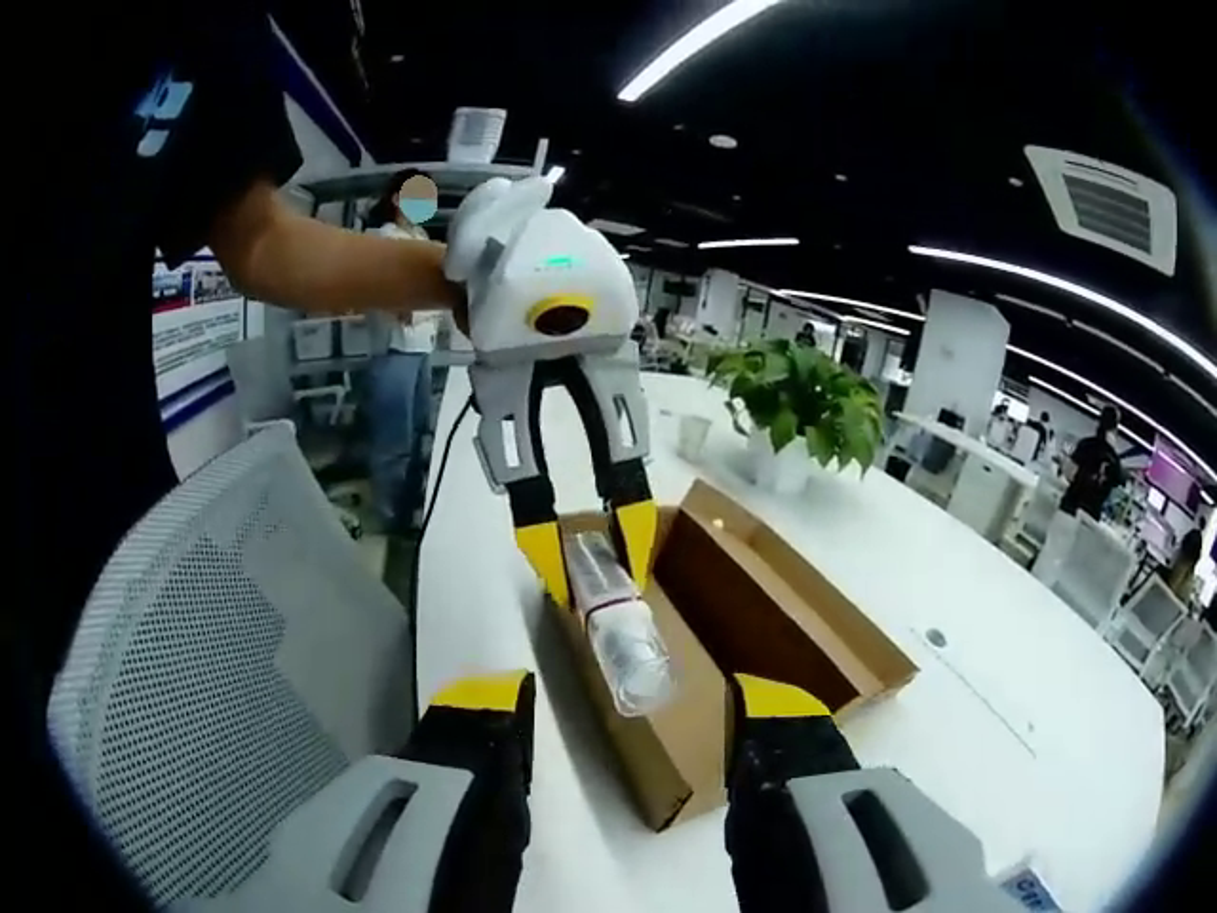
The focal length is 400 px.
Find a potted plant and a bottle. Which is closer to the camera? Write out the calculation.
Potted plant: at (801, 407), depth ≈ 64.6 cm
Bottle: at (628, 645), depth ≈ 14.1 cm
Compare the depths: 14.1 < 64.6
Closer to the camera: bottle
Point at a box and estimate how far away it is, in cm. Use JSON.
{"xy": [736, 600], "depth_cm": 35.8}
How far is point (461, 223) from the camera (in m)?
0.126
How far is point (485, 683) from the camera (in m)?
0.087
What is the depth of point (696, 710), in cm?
30.1
